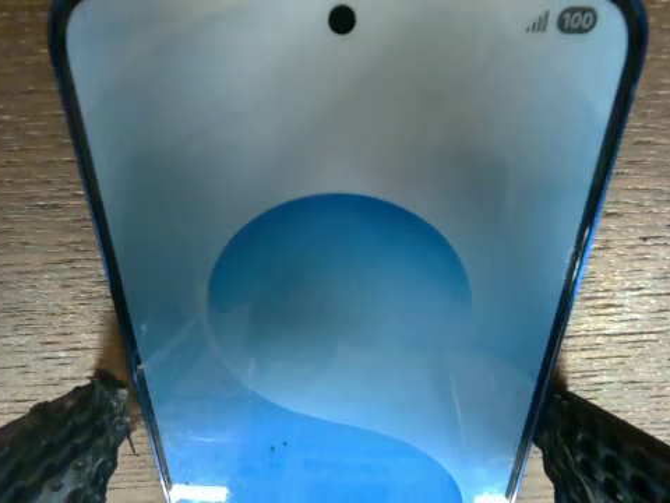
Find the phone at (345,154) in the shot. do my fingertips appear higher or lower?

lower

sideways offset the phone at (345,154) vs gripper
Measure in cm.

right: 0.2

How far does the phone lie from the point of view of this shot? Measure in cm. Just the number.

6.6

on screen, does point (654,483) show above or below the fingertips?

below

